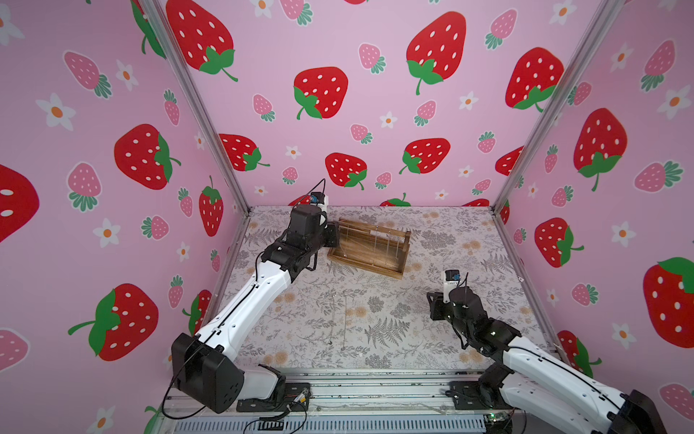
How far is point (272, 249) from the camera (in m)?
0.555
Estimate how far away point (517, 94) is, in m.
0.885
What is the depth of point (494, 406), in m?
0.669
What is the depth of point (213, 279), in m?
1.019
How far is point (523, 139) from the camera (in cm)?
101.8
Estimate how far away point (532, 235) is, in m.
1.022
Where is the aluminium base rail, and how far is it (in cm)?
(385, 400), 75.3 cm
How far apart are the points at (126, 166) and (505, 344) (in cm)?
96.0
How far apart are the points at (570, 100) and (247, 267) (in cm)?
127.2
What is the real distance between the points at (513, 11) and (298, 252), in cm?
87.0
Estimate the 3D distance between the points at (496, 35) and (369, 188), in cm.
67.2
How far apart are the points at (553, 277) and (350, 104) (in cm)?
92.9
